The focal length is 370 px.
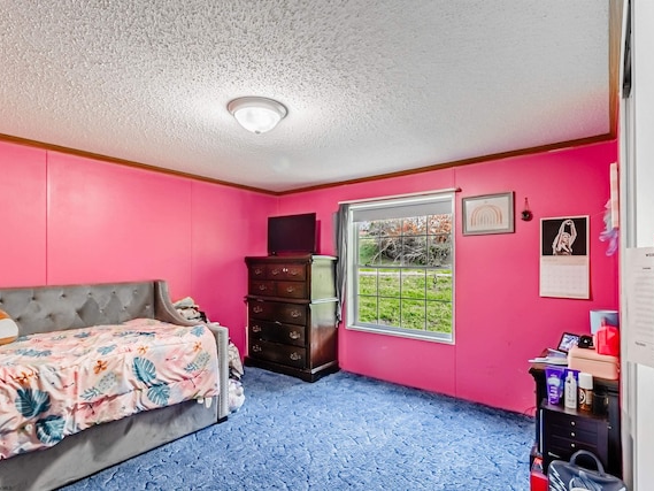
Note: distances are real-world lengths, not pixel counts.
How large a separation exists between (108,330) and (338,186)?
2791 millimetres

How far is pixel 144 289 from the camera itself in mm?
3704

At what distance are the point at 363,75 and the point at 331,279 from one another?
278cm

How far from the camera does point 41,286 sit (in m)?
3.14

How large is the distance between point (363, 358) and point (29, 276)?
326cm

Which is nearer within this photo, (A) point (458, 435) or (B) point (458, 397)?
(A) point (458, 435)

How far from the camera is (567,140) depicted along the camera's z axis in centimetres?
297

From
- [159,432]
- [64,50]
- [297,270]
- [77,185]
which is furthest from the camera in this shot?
[297,270]

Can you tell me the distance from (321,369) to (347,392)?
526mm

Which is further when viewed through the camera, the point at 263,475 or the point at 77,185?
the point at 77,185

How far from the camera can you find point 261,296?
4534mm

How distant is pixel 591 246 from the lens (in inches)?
113

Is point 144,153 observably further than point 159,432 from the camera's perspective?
Yes

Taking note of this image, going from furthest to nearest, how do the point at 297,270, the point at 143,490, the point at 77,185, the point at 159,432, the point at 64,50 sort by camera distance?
the point at 297,270
the point at 77,185
the point at 159,432
the point at 143,490
the point at 64,50

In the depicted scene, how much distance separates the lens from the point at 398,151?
3286 mm

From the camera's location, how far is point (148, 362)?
2594 millimetres

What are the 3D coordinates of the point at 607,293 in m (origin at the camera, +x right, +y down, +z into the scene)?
(2.11, 0.36, 2.80)

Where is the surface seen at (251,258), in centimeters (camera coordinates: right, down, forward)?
(-93, 16, 461)

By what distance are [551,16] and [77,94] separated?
8.06ft

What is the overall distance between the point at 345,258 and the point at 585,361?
105 inches

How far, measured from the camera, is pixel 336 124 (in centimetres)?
267

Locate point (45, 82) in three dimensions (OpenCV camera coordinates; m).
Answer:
(-1.53, -0.89, 2.05)

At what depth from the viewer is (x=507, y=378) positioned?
3236 mm
